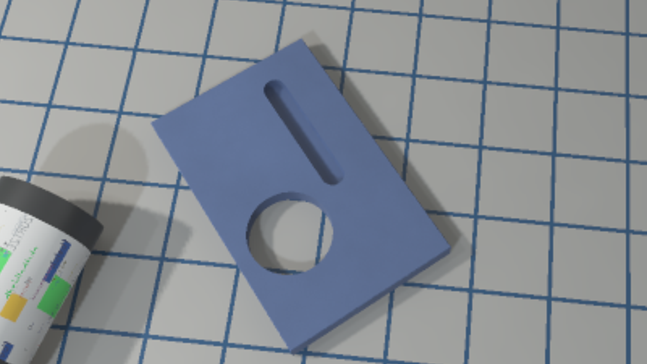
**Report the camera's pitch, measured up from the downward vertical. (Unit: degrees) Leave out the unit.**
21

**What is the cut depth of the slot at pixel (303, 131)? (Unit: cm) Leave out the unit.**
0.8

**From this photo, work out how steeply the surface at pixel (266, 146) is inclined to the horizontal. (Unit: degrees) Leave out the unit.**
0

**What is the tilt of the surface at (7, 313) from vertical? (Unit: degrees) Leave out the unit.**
49

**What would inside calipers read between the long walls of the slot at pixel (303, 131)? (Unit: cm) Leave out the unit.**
1.4

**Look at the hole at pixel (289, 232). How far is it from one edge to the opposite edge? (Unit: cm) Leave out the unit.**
4.8

